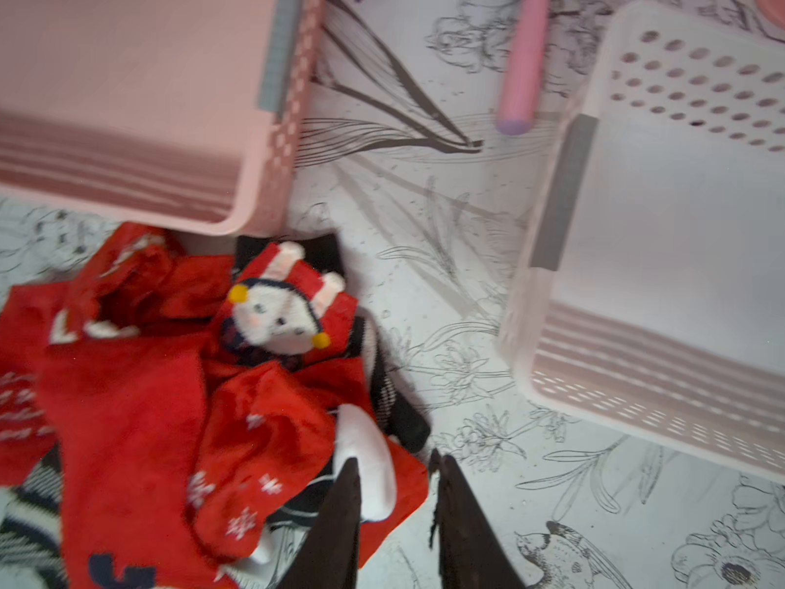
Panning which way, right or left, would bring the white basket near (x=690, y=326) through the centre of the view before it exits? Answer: Right.
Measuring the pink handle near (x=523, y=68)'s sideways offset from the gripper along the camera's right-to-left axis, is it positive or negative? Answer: Negative.
